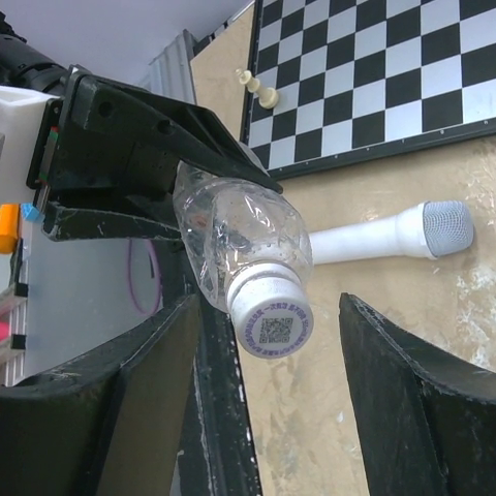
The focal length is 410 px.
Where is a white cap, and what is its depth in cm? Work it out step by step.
Position in the image: (270, 310)
Edges: (254, 265), (285, 356)
Apparent size = √((285 − 254)² + (356 − 265)²) = 96 px
Physical size ≈ 3.6 cm
Distance from the camera = focal length × physical size / apparent size = 410 × 3.6 / 96 = 15.4 cm
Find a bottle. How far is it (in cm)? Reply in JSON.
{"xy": [245, 237], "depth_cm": 17.6}
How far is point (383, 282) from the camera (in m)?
0.383
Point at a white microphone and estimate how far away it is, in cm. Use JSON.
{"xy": [433, 229], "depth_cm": 32.0}
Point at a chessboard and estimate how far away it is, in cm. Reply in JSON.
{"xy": [376, 78], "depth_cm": 41.3}
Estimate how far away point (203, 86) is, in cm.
62.3
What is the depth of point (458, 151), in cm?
36.8
